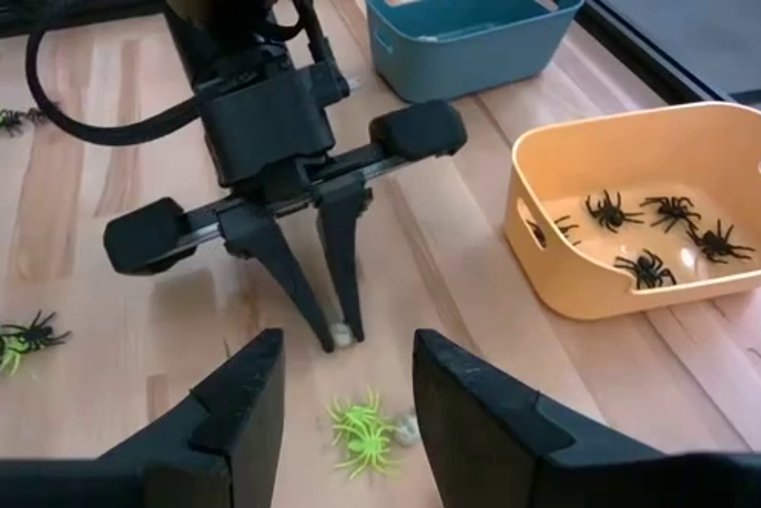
> Could you tell me how far to the left or right the orange tray located at x=654, y=200 is from the fingers? (in cm) A rough figure will do. Number only. Use signs: + is right.
21
> how far is the orange tray located at x=654, y=200 in front of gripper along the direction its pointing
(in cm) A rough figure will do. Number only.
21
